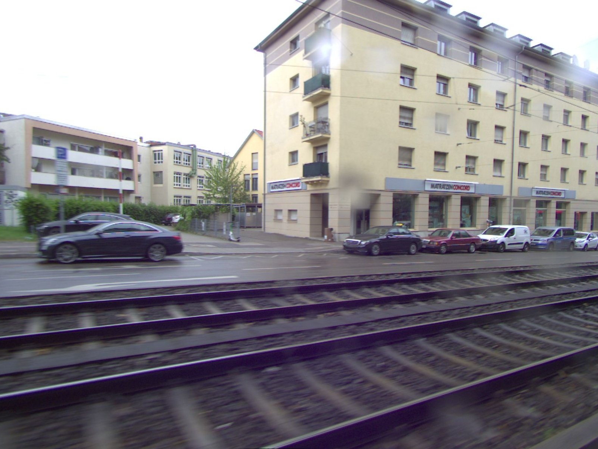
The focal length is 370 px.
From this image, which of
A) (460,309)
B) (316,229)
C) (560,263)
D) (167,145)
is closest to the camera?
(460,309)

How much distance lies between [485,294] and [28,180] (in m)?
42.5

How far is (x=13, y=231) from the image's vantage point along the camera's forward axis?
20469 millimetres

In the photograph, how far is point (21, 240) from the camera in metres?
17.0

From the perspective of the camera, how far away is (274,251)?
18.3 metres

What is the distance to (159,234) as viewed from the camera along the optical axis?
13020mm

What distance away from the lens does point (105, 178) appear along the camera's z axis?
44.6 m

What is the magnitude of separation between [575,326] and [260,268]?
8632 mm

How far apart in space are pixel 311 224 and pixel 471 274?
15171mm

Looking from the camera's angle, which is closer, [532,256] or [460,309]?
[460,309]

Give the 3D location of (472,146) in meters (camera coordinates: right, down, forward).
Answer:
(14.23, -6.15, 31.05)

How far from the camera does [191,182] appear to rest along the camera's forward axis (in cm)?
5640

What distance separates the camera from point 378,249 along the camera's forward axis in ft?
61.6

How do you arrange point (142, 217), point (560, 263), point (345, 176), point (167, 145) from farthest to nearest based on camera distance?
point (167, 145) → point (142, 217) → point (345, 176) → point (560, 263)

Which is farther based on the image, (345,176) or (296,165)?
(296,165)

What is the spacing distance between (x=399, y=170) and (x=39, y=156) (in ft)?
119

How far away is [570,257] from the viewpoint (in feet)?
64.2

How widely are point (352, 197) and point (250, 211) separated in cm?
1558

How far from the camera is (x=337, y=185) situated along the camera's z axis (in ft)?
78.2

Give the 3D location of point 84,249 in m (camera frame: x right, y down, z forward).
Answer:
(-6.96, 0.79, 11.56)

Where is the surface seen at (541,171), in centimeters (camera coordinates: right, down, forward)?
(2383, -501, 3760)

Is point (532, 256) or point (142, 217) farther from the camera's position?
point (142, 217)

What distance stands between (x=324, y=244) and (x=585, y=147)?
120 ft
